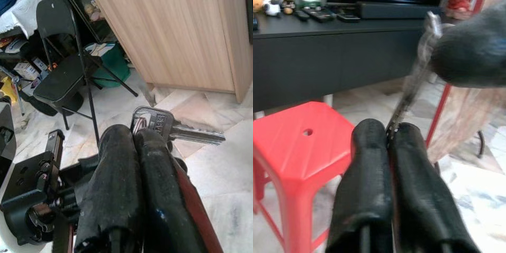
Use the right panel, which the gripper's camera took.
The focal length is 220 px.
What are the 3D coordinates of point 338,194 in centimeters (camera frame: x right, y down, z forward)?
(-1.3, 2.2, 6.8)

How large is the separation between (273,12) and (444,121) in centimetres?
93.5

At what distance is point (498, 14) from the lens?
0.078m

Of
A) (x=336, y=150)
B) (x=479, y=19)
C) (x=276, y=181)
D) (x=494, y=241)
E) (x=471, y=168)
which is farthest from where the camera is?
(x=471, y=168)

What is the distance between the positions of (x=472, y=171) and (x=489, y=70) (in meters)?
1.295

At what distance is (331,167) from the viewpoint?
54.7cm

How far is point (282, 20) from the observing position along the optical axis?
97.4 cm

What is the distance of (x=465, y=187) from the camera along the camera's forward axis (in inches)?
44.96

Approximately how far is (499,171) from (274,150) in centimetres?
123.7

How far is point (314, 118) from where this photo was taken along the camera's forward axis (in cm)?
66.2

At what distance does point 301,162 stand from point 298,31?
0.638 m

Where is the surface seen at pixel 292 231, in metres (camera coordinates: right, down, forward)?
(-0.249, 0.300, 0.596)

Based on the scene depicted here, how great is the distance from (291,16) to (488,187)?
1.354 m

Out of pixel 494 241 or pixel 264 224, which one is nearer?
pixel 264 224

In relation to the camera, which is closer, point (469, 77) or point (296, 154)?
point (469, 77)

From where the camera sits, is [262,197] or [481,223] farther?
[481,223]

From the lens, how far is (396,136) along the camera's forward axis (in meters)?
0.089

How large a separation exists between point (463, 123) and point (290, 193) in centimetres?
74.0

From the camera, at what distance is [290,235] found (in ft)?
2.000

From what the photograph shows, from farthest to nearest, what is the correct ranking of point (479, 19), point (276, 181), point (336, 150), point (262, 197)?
point (262, 197) > point (336, 150) > point (276, 181) > point (479, 19)

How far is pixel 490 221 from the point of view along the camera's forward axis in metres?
1.012

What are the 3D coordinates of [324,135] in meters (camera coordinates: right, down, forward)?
(-0.161, 0.026, 0.611)

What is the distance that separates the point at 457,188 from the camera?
44.50 inches
